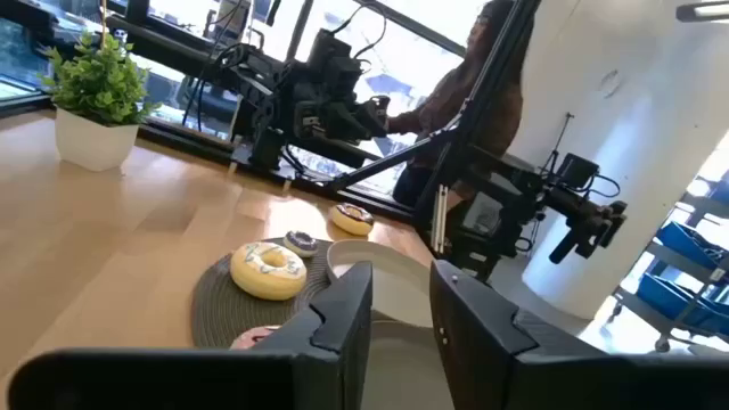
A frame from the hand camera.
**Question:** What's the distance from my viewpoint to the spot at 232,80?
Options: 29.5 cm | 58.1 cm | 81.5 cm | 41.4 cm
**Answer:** 81.5 cm

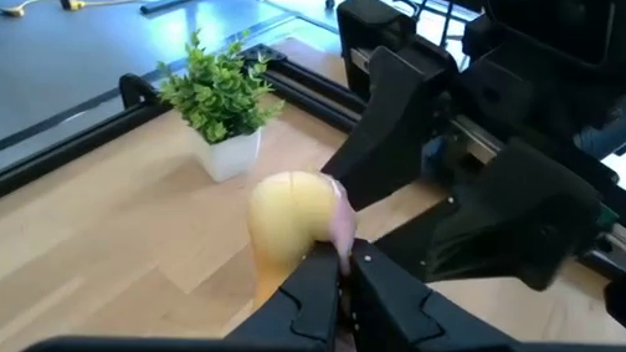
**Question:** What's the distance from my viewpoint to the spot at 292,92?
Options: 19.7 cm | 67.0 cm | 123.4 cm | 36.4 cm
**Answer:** 67.0 cm

